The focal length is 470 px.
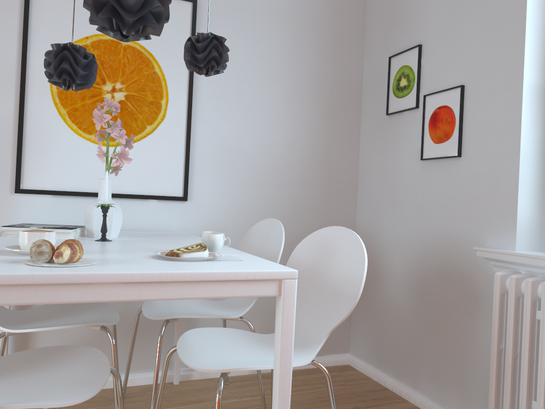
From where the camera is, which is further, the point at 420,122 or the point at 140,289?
the point at 420,122

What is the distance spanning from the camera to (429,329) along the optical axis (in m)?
2.24

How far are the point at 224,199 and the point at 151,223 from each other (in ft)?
1.33

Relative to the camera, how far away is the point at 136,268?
3.80 ft

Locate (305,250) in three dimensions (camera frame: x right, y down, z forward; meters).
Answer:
(0.19, 0.20, 1.87)

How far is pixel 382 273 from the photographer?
8.50 feet

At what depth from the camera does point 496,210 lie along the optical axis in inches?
75.8

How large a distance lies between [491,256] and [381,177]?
88 cm

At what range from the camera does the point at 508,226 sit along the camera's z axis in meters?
1.87

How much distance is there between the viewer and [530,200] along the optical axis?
1.86m

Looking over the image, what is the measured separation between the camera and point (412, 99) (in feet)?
7.93

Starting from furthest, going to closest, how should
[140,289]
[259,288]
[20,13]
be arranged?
[20,13] → [259,288] → [140,289]

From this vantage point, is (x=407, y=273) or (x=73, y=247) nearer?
(x=73, y=247)

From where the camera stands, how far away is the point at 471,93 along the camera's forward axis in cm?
208

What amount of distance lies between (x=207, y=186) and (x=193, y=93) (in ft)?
1.60

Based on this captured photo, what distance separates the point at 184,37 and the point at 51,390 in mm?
1827

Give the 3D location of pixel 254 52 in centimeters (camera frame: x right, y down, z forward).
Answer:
(-2, -81, 259)

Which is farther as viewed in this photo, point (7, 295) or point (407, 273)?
point (407, 273)

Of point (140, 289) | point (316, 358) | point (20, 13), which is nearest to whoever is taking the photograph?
point (140, 289)

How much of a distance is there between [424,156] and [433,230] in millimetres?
368

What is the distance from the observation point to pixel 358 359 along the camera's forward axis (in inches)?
108

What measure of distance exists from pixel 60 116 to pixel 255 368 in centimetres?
154

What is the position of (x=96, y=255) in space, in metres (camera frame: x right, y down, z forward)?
(-0.46, 0.16, 1.35)
